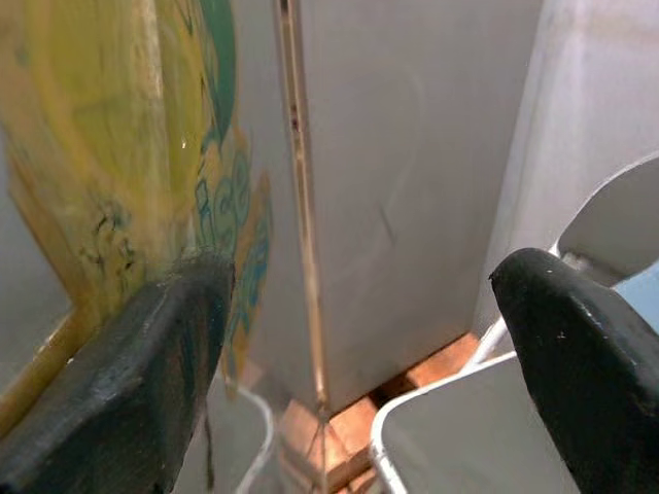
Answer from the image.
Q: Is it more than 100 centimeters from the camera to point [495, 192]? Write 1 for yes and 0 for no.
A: 0
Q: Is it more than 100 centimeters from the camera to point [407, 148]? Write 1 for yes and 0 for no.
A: 0
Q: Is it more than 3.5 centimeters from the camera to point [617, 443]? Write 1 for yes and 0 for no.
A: 1
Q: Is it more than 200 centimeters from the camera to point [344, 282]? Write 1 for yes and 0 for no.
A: 0
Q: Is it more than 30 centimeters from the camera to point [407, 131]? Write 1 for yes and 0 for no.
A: 1
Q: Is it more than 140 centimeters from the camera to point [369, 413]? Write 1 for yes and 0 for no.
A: 0
